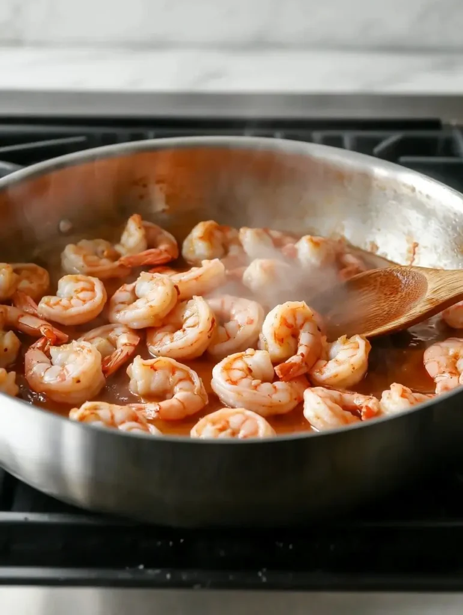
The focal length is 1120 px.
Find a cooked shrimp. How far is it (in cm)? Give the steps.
Position in the image: (255, 384)
Edges: (212, 370), (302, 400)
Span in pixels = sqrt((302 - 212)^2 + (400 - 370)^2) = 95 px
Physical span: about 5.2 cm
Distance from the camera = focal length * physical span / span in pixels = 1120 * 5.2 / 95 = 61.3 cm
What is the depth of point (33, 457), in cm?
52.6
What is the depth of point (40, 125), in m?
0.821
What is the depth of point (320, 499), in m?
0.526
